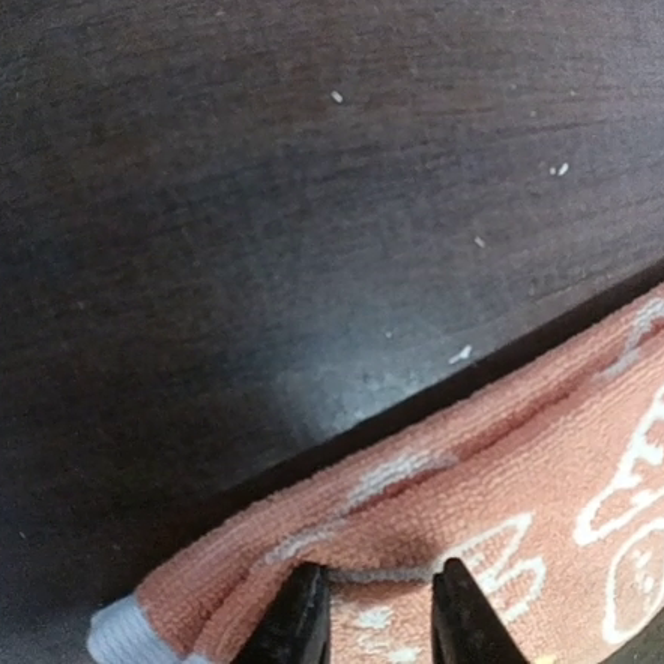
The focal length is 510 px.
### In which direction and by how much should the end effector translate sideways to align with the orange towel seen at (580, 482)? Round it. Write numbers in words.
Right by five centimetres

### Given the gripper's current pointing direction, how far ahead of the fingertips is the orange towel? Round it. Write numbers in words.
Two centimetres

